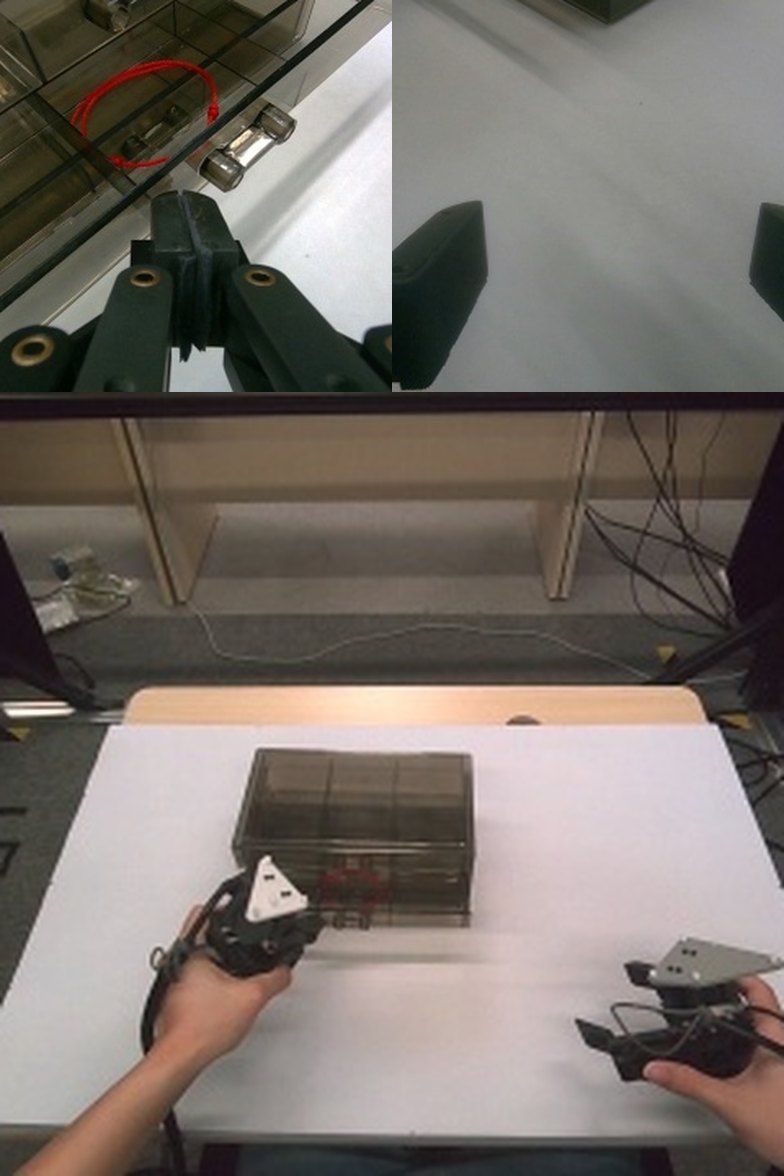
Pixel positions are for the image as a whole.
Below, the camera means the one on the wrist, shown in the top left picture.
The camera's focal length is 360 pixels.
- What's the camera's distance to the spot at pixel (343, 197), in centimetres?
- About 17.1 centimetres.
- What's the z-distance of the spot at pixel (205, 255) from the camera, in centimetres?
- About 7.6 centimetres.
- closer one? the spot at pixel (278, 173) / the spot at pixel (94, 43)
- The spot at pixel (94, 43).
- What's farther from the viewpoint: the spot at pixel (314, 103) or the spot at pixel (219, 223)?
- The spot at pixel (314, 103).
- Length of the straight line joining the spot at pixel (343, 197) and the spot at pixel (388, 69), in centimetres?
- About 9.2 centimetres.
